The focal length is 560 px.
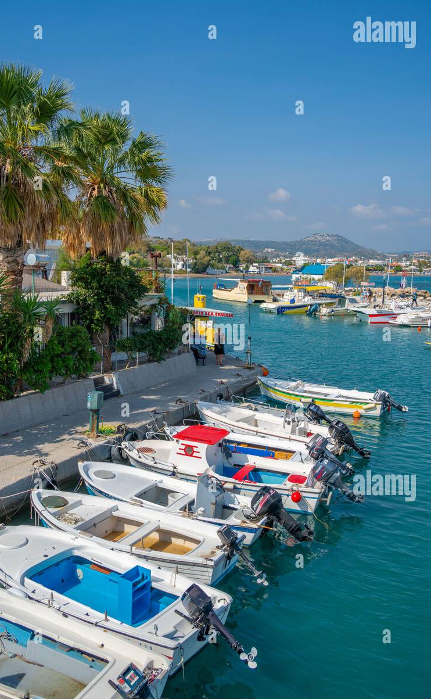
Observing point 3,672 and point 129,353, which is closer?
point 3,672

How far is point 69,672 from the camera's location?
8.65 m

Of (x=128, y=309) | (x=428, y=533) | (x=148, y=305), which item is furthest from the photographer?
(x=148, y=305)

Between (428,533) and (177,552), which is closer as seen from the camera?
(177,552)

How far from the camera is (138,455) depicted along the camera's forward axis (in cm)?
1748

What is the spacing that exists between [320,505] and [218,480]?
11.4 feet

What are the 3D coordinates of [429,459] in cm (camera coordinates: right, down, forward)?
(803, 412, 2099)

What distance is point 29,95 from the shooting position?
1884cm

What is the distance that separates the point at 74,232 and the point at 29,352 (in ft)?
23.4

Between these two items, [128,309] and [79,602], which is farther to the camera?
[128,309]

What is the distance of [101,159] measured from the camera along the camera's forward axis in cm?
2354

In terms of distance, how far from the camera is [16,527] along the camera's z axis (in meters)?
12.2

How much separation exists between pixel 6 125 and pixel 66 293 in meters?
8.57

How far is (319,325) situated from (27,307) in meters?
58.6

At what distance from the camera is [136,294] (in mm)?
25127

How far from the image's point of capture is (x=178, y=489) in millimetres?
15118

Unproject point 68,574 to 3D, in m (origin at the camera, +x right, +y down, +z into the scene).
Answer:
(-2.96, 4.54, 11.19)

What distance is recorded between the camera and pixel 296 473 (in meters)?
17.0

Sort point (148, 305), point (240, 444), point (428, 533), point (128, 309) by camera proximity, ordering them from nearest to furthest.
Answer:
1. point (428, 533)
2. point (240, 444)
3. point (128, 309)
4. point (148, 305)

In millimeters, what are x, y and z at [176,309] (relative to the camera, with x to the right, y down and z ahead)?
(-2372, -2381, 34023)

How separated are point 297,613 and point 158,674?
4.44 metres

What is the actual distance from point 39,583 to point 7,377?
31.9 ft

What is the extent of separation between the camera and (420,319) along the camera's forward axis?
6812cm
